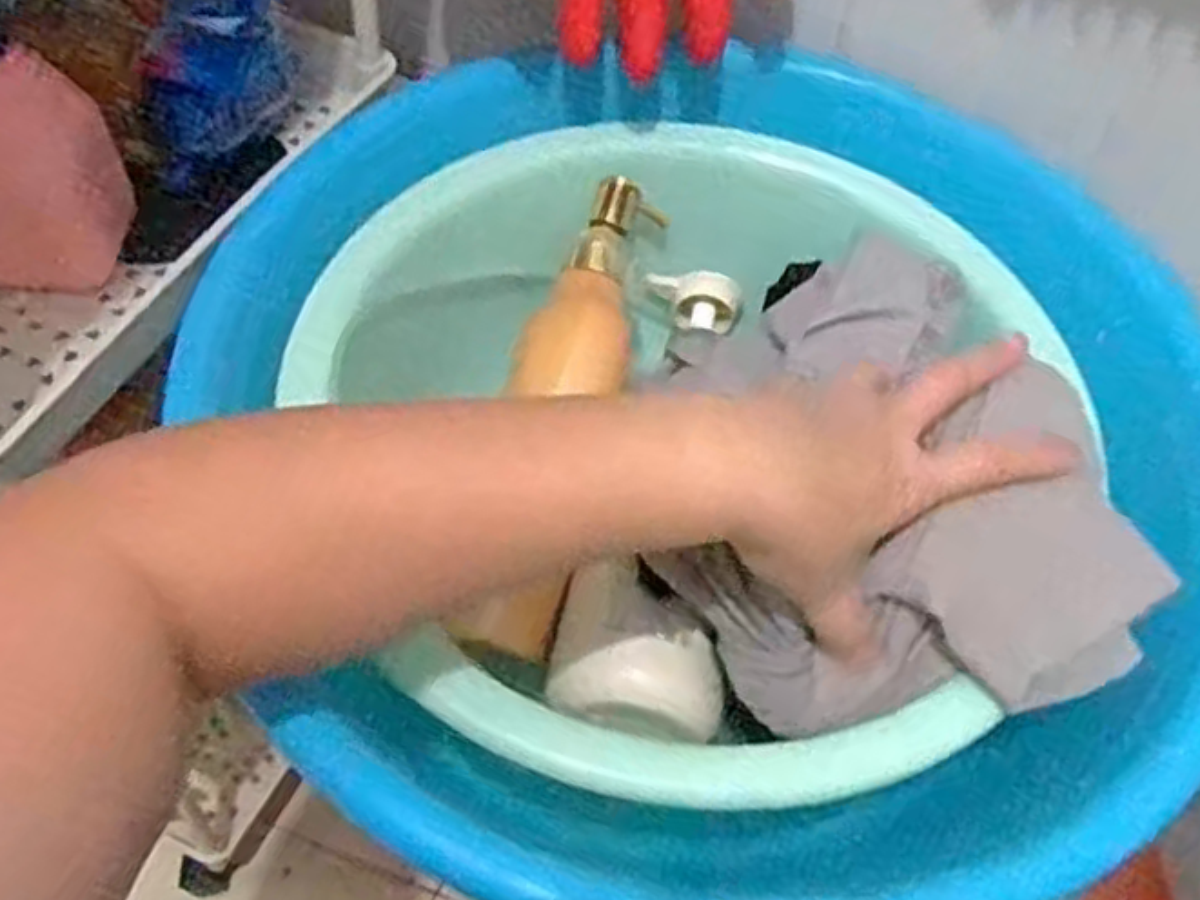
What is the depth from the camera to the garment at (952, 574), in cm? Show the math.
Edges: (814, 266), (1067, 703)
True span parallel to the image plane ≈ 21.7 cm
Span in the image = √((1067 - 814)² + (703 - 266)²) = 505 px
Focal length ≈ 1130 px
Depth = focal length · true span / span in the image = 1130 · 21.7 / 505 = 48.6 cm
